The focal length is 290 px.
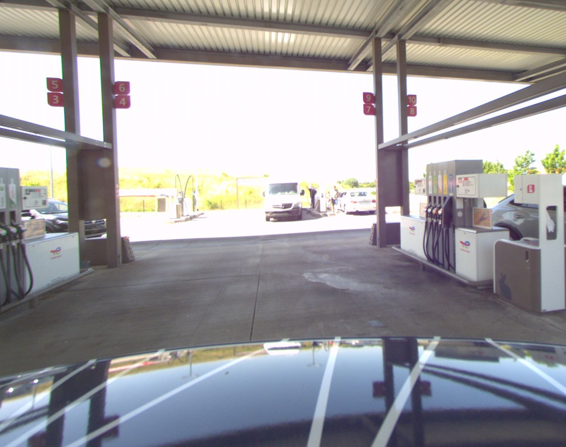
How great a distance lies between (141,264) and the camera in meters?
8.20

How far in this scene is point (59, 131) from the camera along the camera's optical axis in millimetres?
6927

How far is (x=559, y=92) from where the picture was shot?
86.4 inches

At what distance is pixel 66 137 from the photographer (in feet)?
22.9

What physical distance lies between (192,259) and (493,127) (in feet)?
24.8

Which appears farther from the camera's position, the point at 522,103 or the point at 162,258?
the point at 162,258

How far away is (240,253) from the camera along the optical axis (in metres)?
8.85

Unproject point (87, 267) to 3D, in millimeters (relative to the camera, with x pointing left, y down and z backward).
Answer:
(4253, 928, -7724)

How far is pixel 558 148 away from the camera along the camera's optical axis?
22.9 meters

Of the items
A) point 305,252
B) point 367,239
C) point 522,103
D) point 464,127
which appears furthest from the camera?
point 367,239

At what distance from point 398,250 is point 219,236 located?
7315 mm

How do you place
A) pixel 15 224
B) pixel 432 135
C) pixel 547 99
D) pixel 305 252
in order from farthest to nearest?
pixel 305 252
pixel 15 224
pixel 432 135
pixel 547 99

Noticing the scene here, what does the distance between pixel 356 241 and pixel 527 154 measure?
33093mm

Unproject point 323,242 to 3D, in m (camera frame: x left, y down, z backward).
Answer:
(-1.39, 0.62, -9.68)

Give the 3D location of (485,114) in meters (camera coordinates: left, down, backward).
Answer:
(-2.60, -1.38, -3.24)

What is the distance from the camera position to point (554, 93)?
226 centimetres

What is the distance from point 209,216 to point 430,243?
17.0m

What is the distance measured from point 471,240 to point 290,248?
18.2 feet

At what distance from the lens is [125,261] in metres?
7.83

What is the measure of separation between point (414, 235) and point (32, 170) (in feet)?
216

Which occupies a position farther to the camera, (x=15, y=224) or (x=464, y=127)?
(x=15, y=224)

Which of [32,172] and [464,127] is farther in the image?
[32,172]

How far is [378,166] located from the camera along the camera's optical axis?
7205mm
